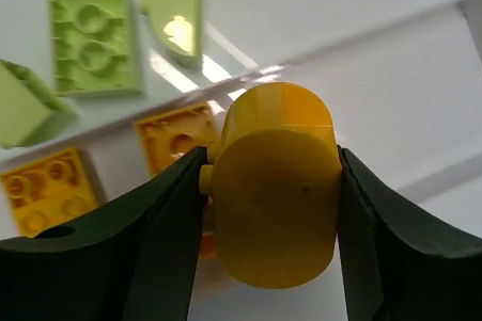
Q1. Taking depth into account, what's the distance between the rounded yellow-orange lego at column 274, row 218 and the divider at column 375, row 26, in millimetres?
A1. about 128 mm

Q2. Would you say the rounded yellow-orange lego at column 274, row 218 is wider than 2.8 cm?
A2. yes

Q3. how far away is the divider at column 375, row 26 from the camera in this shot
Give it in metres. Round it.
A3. about 0.21 m

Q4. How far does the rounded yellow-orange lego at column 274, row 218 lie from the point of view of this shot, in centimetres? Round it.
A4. about 12 cm

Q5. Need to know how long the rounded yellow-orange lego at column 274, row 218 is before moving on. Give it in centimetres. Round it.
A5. about 6 cm

